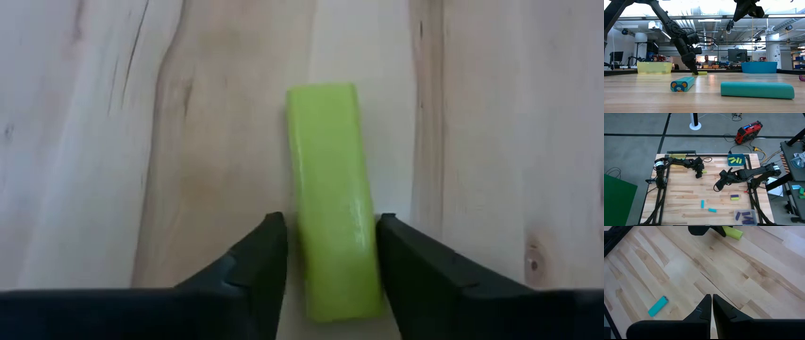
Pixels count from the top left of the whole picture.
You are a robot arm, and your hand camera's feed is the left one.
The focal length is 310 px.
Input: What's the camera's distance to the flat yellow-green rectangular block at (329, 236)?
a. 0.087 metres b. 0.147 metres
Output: a
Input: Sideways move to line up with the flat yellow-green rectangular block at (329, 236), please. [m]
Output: Left by 0.003 metres.
